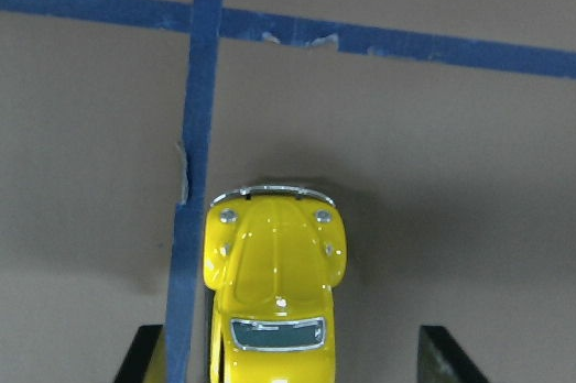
1. what move, relative to the hand itself, reaches the tiny glossy yellow beetle car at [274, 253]
No need to be exact. Spell it out.
Zero centimetres to the left / three centimetres up / zero centimetres back
